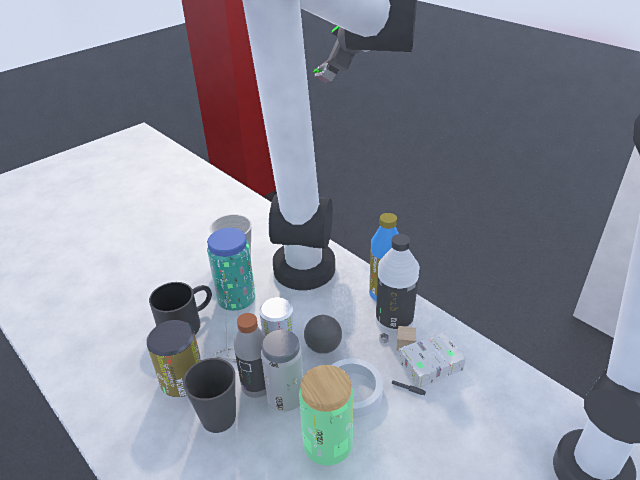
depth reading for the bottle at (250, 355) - 82.8 centimetres
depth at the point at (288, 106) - 80.9 centimetres
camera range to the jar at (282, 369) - 80.1 centimetres
